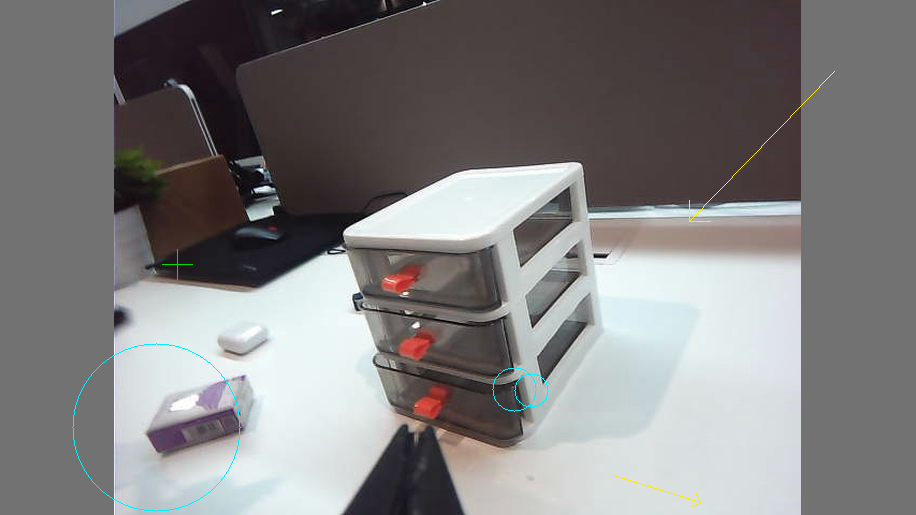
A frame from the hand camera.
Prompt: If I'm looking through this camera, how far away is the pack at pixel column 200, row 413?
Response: 41.5 cm

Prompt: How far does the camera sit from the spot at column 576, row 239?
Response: 39.6 cm

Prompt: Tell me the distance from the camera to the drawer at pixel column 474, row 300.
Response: 30.9 cm

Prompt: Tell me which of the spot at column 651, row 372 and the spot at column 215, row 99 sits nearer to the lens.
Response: the spot at column 651, row 372

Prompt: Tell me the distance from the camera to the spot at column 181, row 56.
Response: 162.4 cm

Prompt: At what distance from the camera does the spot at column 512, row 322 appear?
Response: 31.9 cm

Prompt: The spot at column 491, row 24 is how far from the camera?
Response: 67.4 cm

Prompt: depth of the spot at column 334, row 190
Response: 98.4 cm

